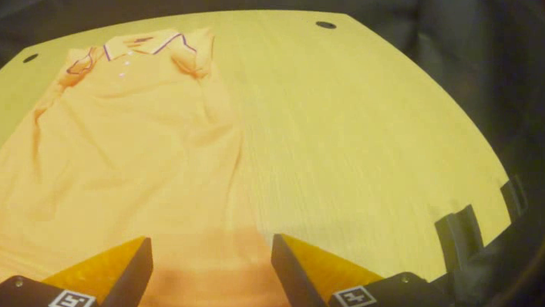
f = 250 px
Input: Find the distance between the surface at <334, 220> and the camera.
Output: 0.222 m.
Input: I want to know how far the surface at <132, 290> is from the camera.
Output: 0.090 m.
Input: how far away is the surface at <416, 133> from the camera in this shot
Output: 0.314 m.
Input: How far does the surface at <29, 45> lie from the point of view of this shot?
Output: 0.447 m.
